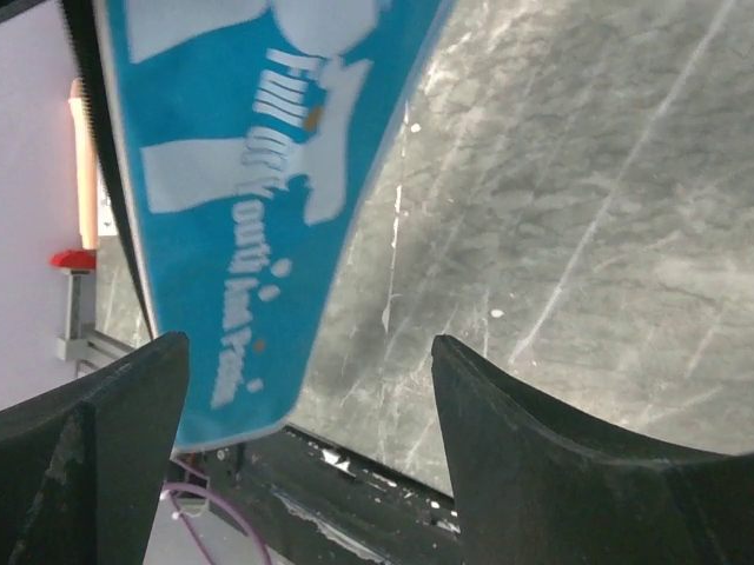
### So is the blue fabric at (260,87) left of the fingers, or right of them? Answer in a sentence.
Pretty sure it's left.

### After a 7 inches push forward along its pointing axis, is the end effector still shy of the blue fabric at (260,87)? (yes/no)
No

### Exercise: find the lateral displacement from the fingertips to the black zipper track at (84,38). Tell me briefly.
Approximately 2.8 inches to the left.

### tcp to the black zipper track at (84,38) along the approach axis, how far
Tell me briefly.
Close to 3.1 inches.

